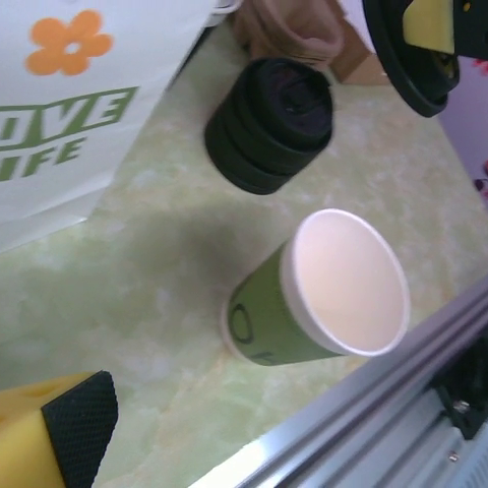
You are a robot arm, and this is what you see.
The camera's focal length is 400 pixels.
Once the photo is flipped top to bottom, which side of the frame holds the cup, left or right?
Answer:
Right.
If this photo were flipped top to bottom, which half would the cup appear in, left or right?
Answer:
Right.
